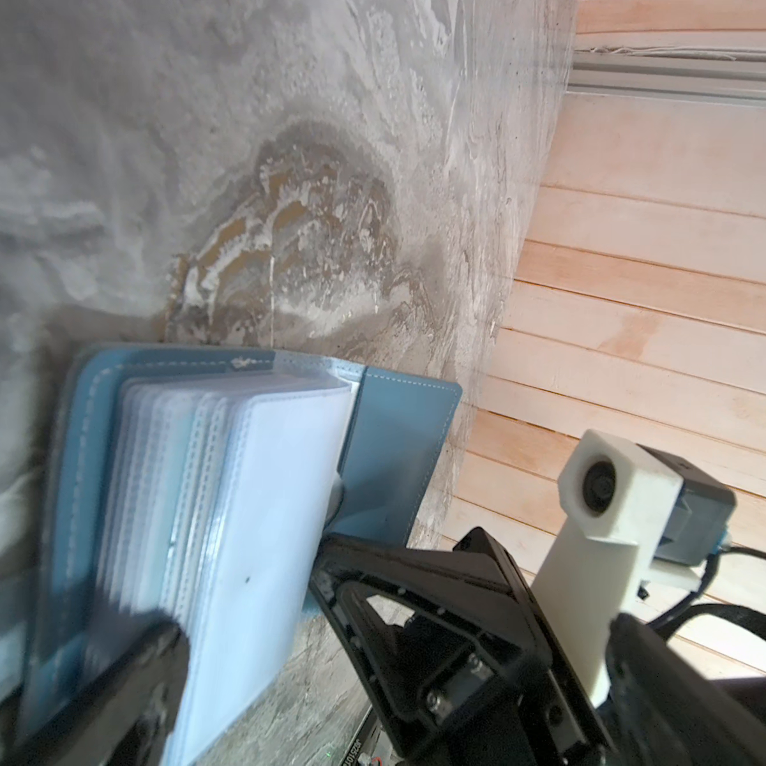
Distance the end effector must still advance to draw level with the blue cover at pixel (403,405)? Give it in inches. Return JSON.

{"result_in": 3.7}

